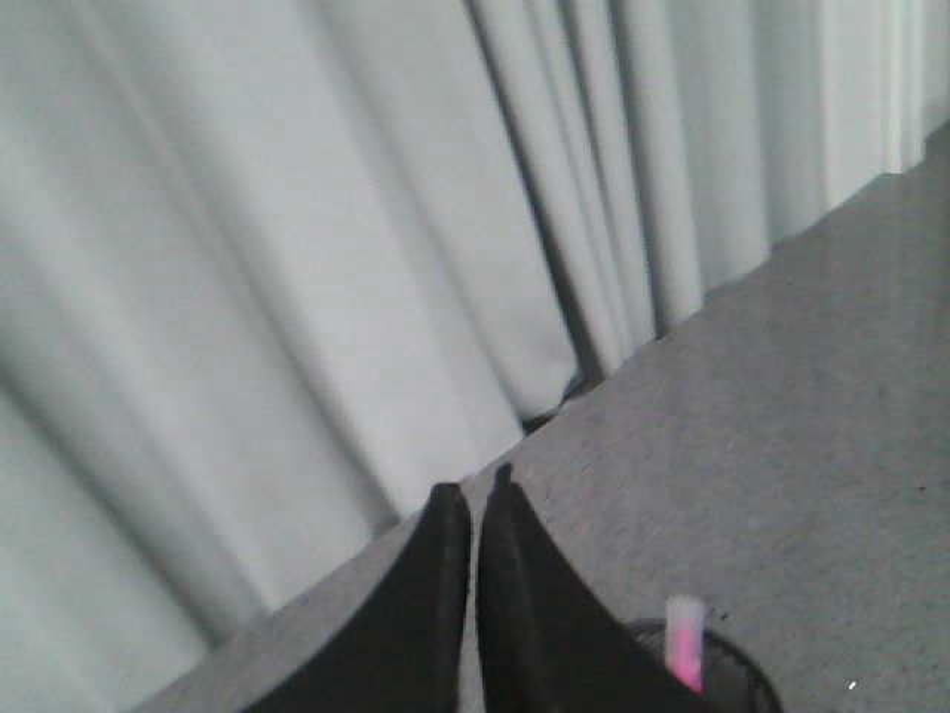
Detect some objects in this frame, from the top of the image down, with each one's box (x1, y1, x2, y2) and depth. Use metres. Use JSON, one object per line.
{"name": "white curtain", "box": [0, 0, 950, 712], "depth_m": 0.460}
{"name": "pink and white marker", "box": [665, 596, 705, 692], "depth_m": 0.311}
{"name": "black round container", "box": [628, 618, 782, 713], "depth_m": 0.303}

